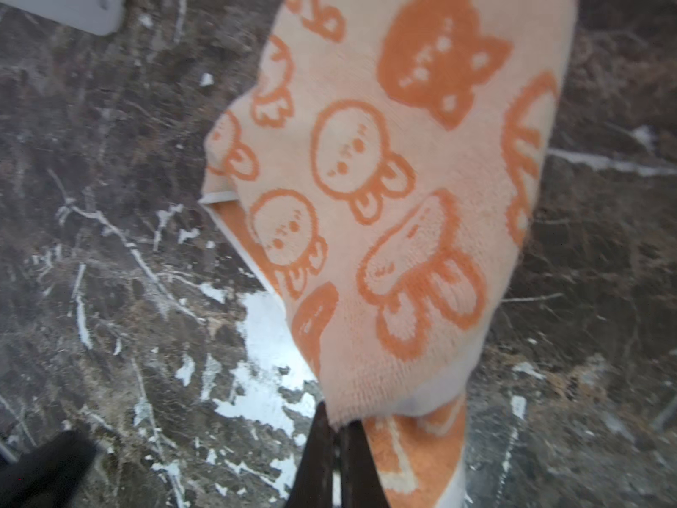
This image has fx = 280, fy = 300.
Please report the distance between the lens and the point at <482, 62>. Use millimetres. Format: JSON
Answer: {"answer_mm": 123}
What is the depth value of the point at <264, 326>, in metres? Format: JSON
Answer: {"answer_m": 0.204}
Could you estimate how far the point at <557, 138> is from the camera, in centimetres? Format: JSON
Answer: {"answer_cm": 14.5}
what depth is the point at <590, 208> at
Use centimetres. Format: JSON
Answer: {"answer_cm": 14.2}
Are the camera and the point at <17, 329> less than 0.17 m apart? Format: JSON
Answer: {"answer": false}
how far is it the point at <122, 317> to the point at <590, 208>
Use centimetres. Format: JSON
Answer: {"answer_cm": 34.5}
